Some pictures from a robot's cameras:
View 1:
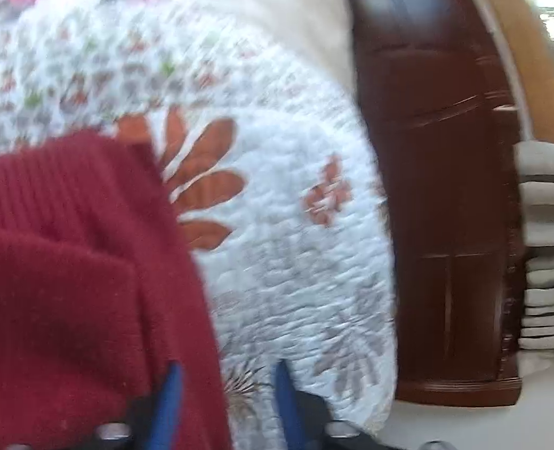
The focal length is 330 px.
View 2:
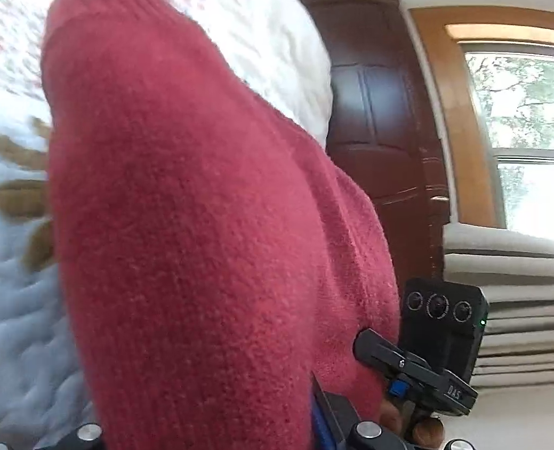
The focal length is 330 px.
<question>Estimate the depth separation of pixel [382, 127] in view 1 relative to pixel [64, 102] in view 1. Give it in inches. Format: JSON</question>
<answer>{"answer_in": 25.3}</answer>
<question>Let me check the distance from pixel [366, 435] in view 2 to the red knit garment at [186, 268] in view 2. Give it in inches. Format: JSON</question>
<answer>{"answer_in": 2.4}</answer>
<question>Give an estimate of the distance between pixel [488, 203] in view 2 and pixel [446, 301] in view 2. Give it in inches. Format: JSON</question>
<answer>{"answer_in": 41.3}</answer>
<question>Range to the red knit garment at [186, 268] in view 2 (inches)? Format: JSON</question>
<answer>{"answer_in": 2.5}</answer>
